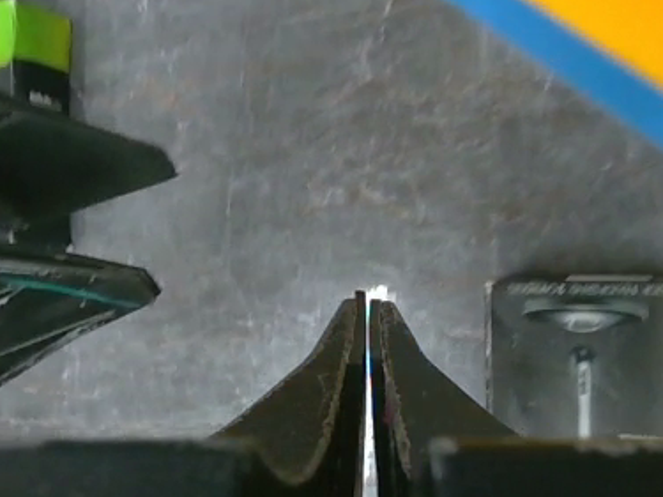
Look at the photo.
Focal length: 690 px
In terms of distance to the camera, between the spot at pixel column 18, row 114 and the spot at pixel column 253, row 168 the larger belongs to the spot at pixel column 253, row 168.
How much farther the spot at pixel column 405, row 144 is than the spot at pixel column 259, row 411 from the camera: 34.4 cm.
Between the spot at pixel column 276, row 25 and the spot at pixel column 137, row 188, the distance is 23.8 cm.
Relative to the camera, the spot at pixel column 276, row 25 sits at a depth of 47.2 cm.
